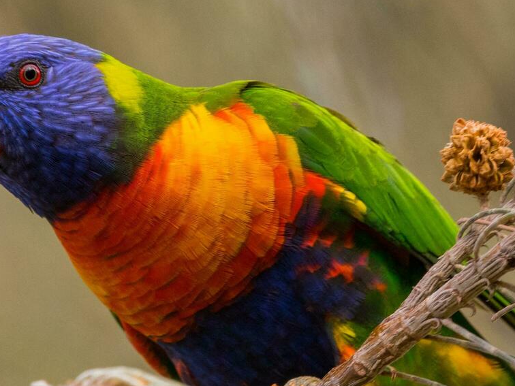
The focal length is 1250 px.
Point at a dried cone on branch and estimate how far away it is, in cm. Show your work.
Location: (477, 158)
Endpoints: (469, 120), (485, 205)
Apparent span = sqrt((485 - 469)**2 + (205 - 120)**2) = 86 px
Actual span ~ 2.5 cm
Depth = focal length * actual span / apparent span = 1250 * 2.5 / 86 = 36.3 cm
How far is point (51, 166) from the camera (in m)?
0.493
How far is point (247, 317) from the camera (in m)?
0.506
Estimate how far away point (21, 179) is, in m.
0.501
